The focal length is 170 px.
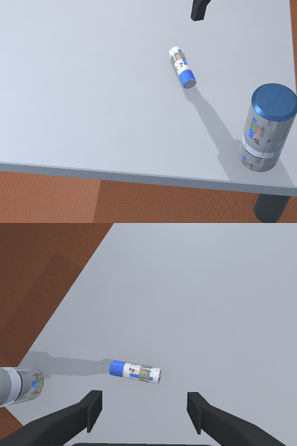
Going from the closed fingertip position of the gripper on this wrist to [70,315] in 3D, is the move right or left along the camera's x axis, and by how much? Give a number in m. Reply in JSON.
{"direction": "left", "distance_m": 0.129}

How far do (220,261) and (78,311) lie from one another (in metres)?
0.24

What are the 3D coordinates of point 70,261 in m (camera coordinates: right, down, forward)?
(-0.675, -0.625, 1.455)

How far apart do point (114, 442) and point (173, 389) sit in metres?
0.11

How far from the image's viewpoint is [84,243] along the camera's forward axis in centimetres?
146.3

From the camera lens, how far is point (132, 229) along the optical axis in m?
0.29

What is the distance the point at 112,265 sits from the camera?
0.29 metres

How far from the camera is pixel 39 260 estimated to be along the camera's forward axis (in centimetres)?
152.4

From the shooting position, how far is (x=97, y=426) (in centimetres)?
24.4

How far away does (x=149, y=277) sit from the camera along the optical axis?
0.885 ft

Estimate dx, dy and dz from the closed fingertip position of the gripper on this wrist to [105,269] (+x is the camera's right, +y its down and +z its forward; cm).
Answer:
(-7.1, -16.6, 14.9)

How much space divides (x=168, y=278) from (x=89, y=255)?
55.49 inches

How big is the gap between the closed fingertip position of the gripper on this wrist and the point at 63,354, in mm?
193

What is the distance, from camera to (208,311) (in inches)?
9.56

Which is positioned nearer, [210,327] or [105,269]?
[210,327]

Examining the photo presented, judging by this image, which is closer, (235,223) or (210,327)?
(210,327)

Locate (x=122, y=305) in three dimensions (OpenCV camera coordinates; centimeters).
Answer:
(-4.1, -4.6, 27.0)

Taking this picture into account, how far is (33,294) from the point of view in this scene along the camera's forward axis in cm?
147.0

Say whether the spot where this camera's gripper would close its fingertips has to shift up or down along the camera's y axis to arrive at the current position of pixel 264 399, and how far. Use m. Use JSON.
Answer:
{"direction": "down", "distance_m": 0.027}

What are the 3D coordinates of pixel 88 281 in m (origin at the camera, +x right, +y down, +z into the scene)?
(-0.103, -0.092, 0.290)

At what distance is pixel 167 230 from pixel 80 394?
0.30 meters

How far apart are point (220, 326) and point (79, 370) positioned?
0.22 metres

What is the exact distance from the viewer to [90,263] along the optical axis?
0.30m

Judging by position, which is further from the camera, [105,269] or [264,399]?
[105,269]
